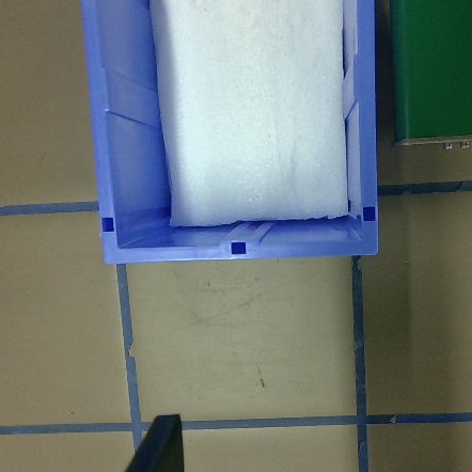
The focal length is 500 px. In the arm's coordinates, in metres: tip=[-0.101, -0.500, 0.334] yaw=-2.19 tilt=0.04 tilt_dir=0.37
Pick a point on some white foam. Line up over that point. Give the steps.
White foam: pixel (251, 59)
Going straight down, the gripper lands at: (317, 274)
Error right in the image ≈ -0.057 m
Error up in the image ≈ 0.200 m
Image right, in the arm's axes = (cos(yaw), sin(yaw)) = (cos(-2.19), sin(-2.19)) = (-0.580, -0.814)
Image up, in the arm's axes = (-sin(yaw), cos(yaw)) = (0.814, -0.580)
Move = error right * image right + error up * image up = -0.057 * (-0.580, -0.814) + 0.200 * (0.814, -0.580) = (0.196, -0.070) m
Goal = tip + move = (-0.101, -0.500) + (0.196, -0.070) = (0.095, -0.570) m
Length of the move = sqrt(0.196^2 + (-0.070)^2) = 0.208 m
Lined up to begin with (within 0.02 m)? 0.208 >= 0.02, so no
